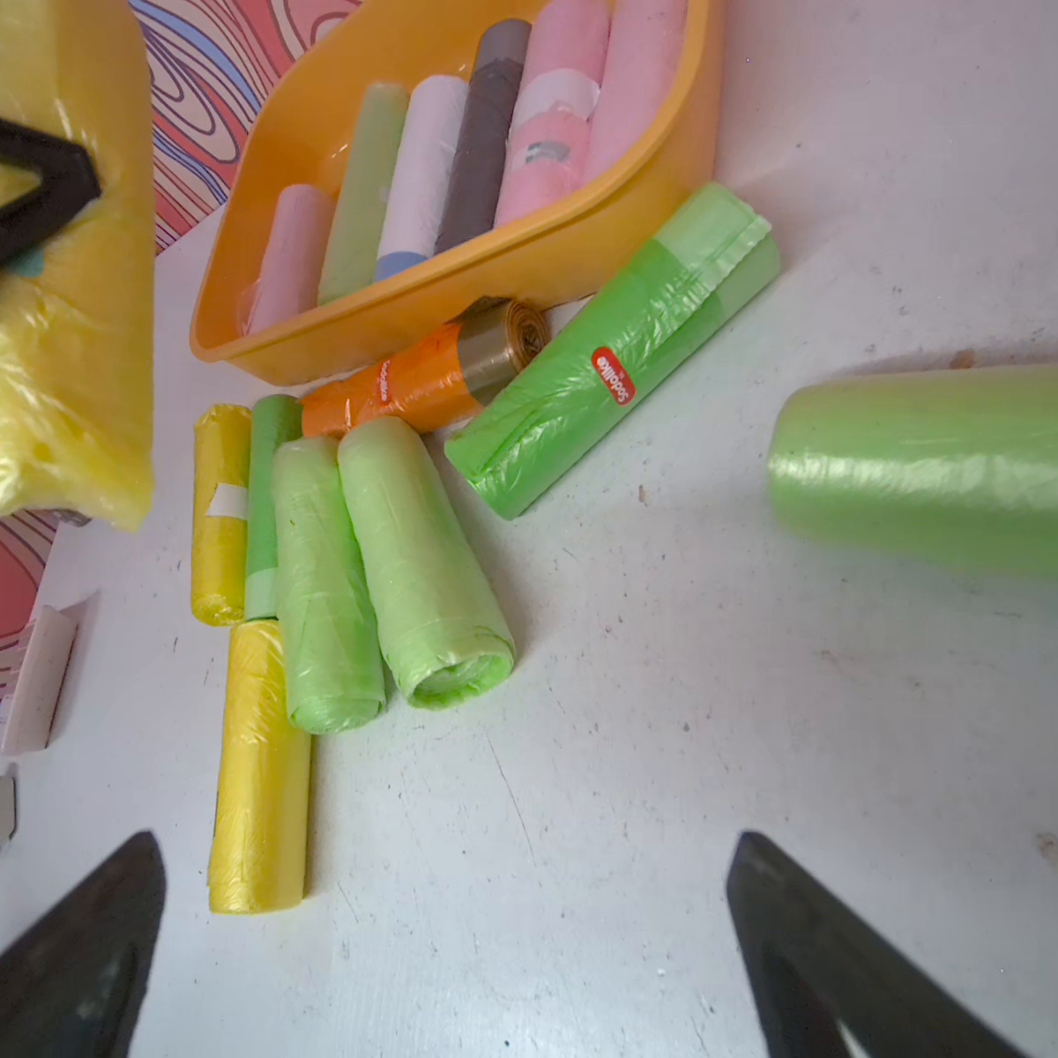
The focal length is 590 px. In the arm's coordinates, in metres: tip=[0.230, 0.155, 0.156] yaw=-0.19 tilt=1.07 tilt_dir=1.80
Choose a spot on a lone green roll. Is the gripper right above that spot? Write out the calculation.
Lone green roll: pixel (1049, 477)
Where the gripper would land: (707, 858)
Gap right in the picture ≈ 0.108 m
Gap up in the picture ≈ 0.080 m
Picture right, in the arm's axes = (cos(yaw), sin(yaw)) = (cos(-0.19), sin(-0.19)) = (0.982, -0.189)
Picture up, in the arm's axes = (-sin(yaw), cos(yaw)) = (0.189, 0.982)
Move = gap right * picture right + gap up * picture up = 0.108 * (0.982, -0.189) + 0.080 * (0.189, 0.982) = (0.121, 0.058) m
Target = tip + move = (0.230, 0.155) + (0.121, 0.058) = (0.351, 0.213) m
Length of the move = sqrt(0.121^2 + 0.058^2) = 0.134 m
Lined up (within 0.02 m)? 0.134 >= 0.02, so no
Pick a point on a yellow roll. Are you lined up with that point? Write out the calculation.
Yellow roll: pixel (48, 322)
Where the gripper would land: (707, 858)
Gap right in the picture ≈ -0.119 m
Gap up in the picture ≈ 0.138 m
Picture right, in the arm's axes = (cos(yaw), sin(yaw)) = (cos(-0.19), sin(-0.19)) = (0.982, -0.189)
Picture up, in the arm's axes = (-sin(yaw), cos(yaw)) = (0.189, 0.982)
Move = gap right * picture right + gap up * picture up = -0.119 * (0.982, -0.189) + 0.138 * (0.189, 0.982) = (-0.091, 0.158) m
Target = tip + move = (0.230, 0.155) + (-0.091, 0.158) = (0.139, 0.313) m
Length of the move = sqrt((-0.091)^2 + 0.158^2) = 0.182 m
Lined up (within 0.02 m)? 0.182 >= 0.02, so no
